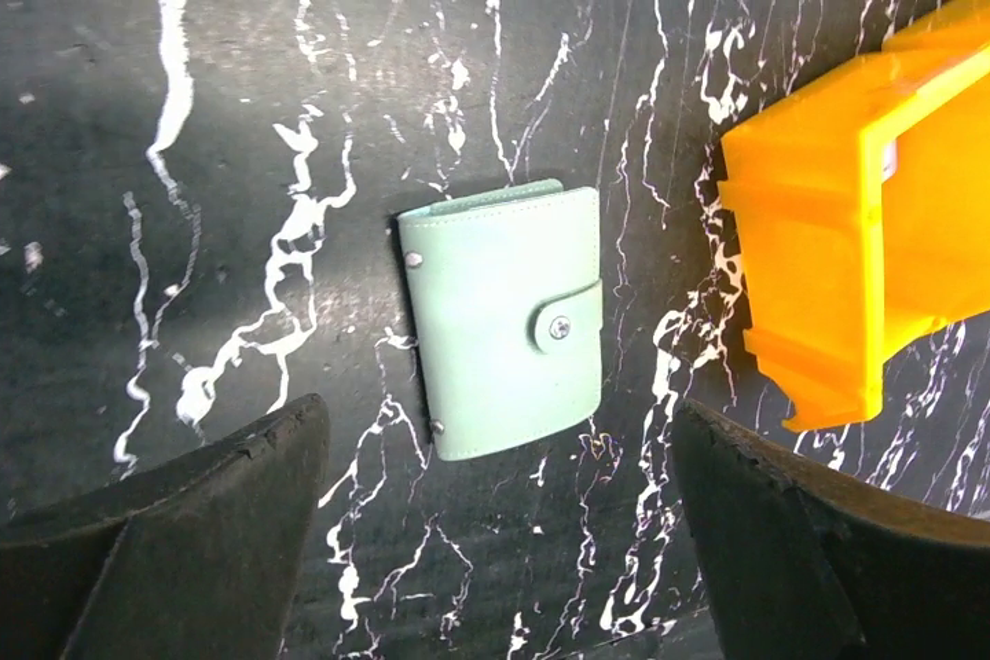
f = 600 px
**What's the along-axis gap between the gripper tips and the card holder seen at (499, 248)?**
around 8.6 centimeters

